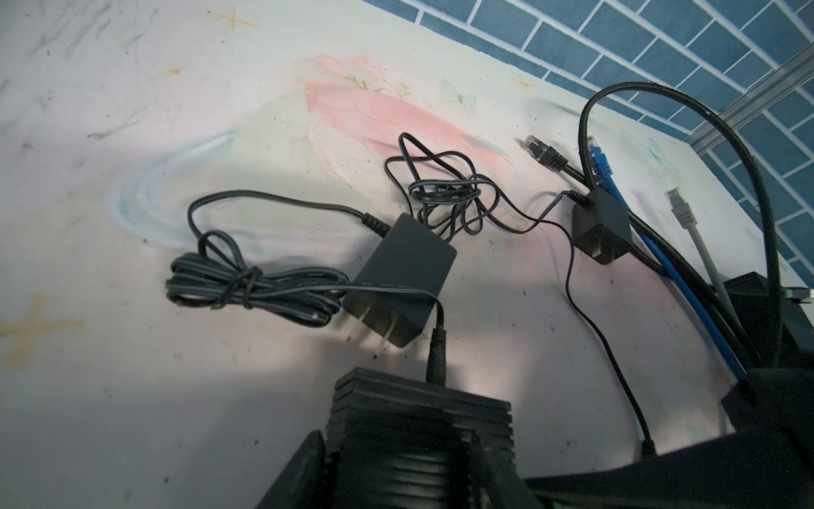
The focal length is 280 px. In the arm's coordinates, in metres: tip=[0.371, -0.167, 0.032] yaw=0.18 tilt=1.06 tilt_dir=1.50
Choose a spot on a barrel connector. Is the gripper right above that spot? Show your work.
Barrel connector: pixel (437, 352)
Spot straight below the gripper: (393, 444)
Gap right in the picture ~ 0.025 m
Gap up in the picture ~ 0.033 m
Picture right, in the arm's axes = (cos(yaw), sin(yaw)) = (cos(0.18), sin(0.18)) = (0.984, 0.179)
Picture up, in the arm's axes = (-sin(yaw), cos(yaw)) = (-0.179, 0.984)
Move = gap right * picture right + gap up * picture up = 0.025 * (0.984, 0.179) + 0.033 * (-0.179, 0.984) = (0.019, 0.037) m
Goal = tip + move = (0.371, -0.167) + (0.019, 0.037) = (0.390, -0.130) m
Length of the move = sqrt(0.019**2 + 0.037**2) = 0.042 m
Lined up (within 0.02 m)? 0.042 >= 0.02, so no
